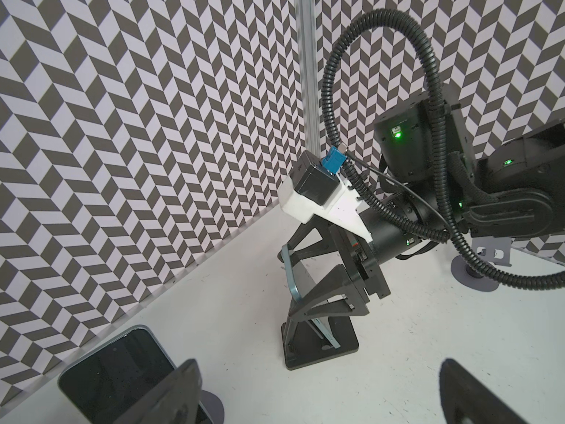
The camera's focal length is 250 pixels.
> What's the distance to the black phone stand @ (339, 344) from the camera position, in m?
0.350 metres
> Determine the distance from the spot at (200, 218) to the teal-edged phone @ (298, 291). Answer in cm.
35.9 centimetres
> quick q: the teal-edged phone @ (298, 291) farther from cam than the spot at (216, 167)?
no
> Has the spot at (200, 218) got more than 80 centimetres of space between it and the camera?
no
